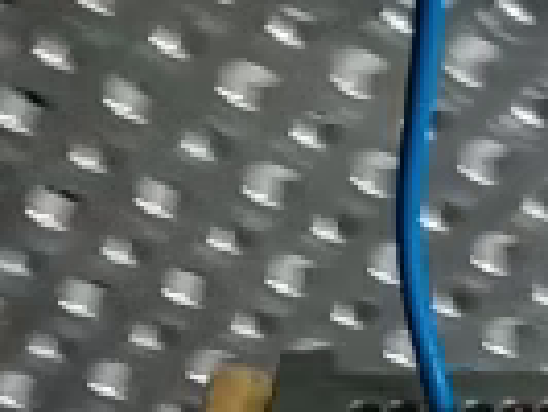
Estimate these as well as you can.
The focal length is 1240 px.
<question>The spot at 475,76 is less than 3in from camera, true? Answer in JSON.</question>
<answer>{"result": false}</answer>
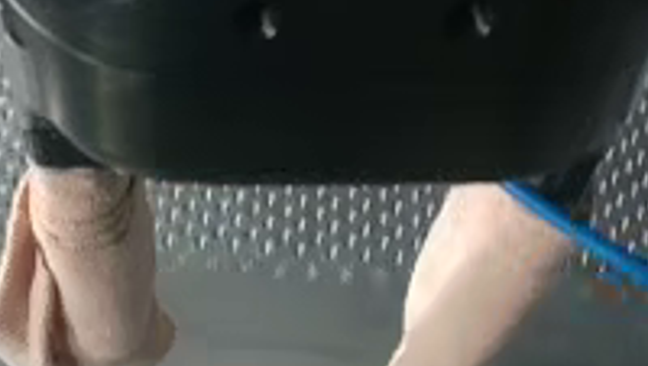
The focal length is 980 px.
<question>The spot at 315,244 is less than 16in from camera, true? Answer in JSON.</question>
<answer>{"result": false}</answer>
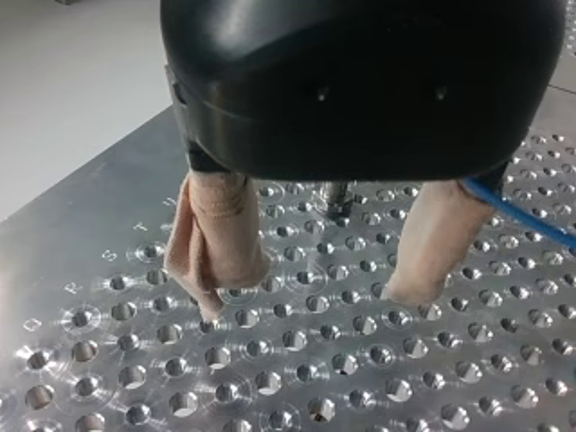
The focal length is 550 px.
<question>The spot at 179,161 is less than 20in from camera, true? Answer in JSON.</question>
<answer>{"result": true}</answer>
